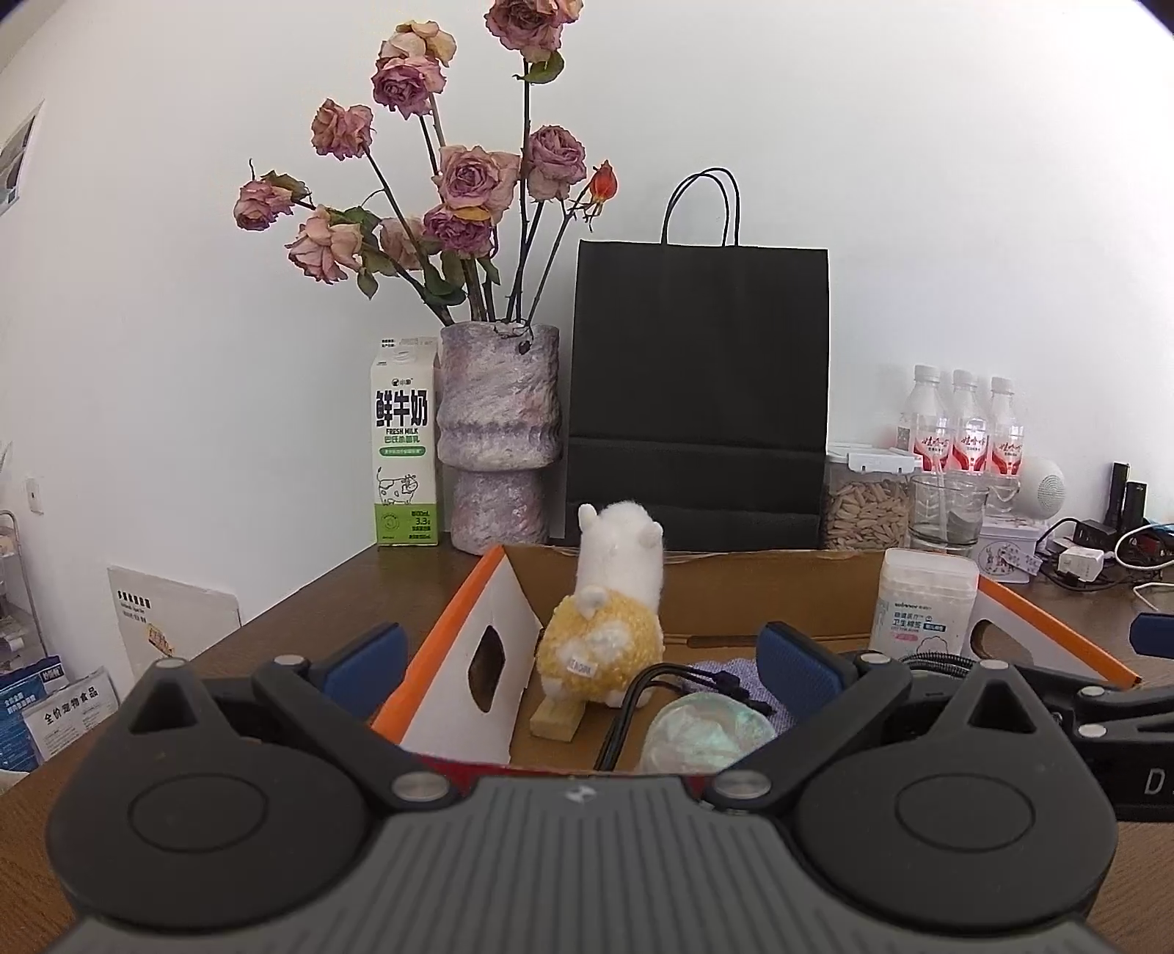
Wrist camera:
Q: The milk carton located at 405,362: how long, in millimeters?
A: 230
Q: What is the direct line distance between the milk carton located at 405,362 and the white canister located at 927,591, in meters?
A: 0.526
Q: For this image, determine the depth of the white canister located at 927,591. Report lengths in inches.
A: 10.9
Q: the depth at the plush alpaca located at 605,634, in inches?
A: 9.2
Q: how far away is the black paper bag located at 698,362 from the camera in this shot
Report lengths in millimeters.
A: 503
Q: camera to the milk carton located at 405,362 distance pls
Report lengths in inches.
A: 22.1
